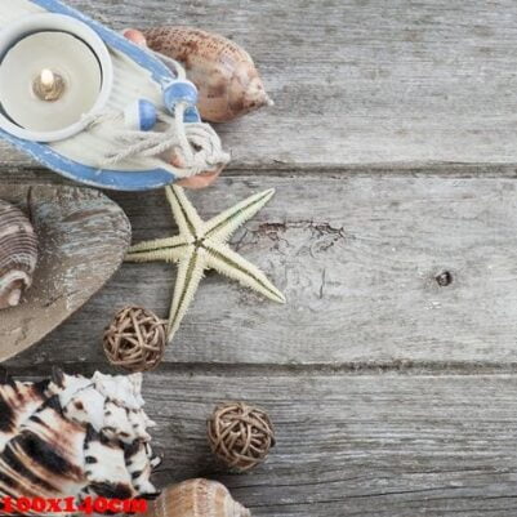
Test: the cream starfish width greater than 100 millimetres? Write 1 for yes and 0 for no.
0
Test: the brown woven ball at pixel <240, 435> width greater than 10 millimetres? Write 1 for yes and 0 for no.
1
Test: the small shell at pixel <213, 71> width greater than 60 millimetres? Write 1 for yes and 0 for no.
0
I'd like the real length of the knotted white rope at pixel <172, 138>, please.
53 millimetres
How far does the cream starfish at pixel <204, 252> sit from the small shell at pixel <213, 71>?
70 millimetres
